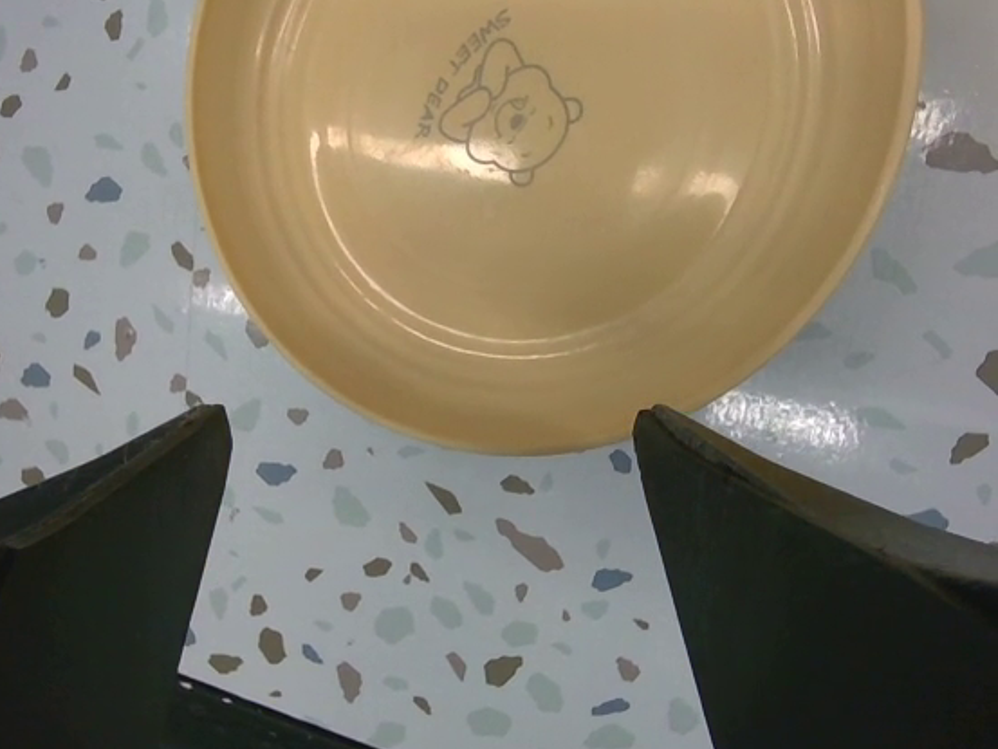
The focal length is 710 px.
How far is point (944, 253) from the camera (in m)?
0.224
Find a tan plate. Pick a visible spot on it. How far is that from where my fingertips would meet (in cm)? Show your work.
Where the fingertips would meet: at (428, 421), depth ≈ 14.9 cm
Tan plate: at (542, 154), depth ≈ 21.0 cm
Forward = object depth - fingertip depth = 21.0 - 14.9 = 6.1 cm
Right of the fingertips ≈ 3.3 cm
Down from the fingertips ≈ -7.2 cm
Total distance = √(forward² + right² + down²) = √(6.1² + 3.3² + (-7.2)²) = 10.0 cm
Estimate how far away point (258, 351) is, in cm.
30.5
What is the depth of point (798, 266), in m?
0.176
